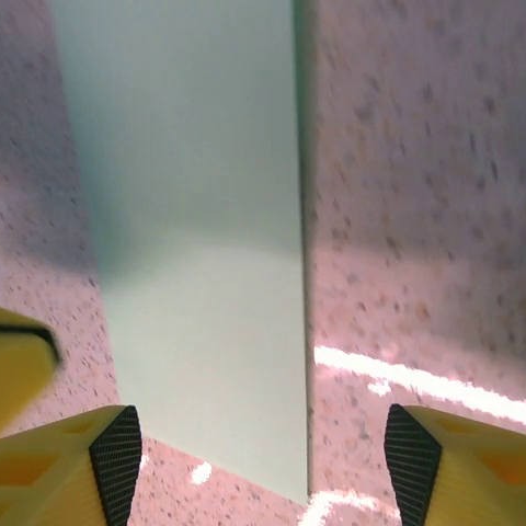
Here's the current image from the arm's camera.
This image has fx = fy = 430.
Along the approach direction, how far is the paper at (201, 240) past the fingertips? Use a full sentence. The axial distance from the jaws to the paper at (201, 240) is 2.7 in.
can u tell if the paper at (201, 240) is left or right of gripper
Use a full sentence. To grasp the paper at (201, 240), the jaws have to slide left.
